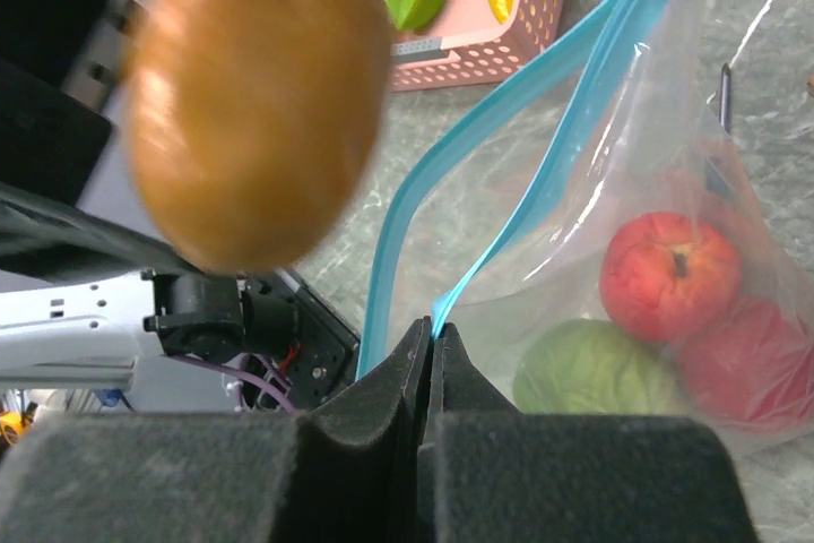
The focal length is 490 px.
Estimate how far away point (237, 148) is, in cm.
10.3
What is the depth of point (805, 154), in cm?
30.8
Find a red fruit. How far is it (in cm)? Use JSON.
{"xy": [752, 367], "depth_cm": 25.1}
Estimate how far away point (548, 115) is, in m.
0.42
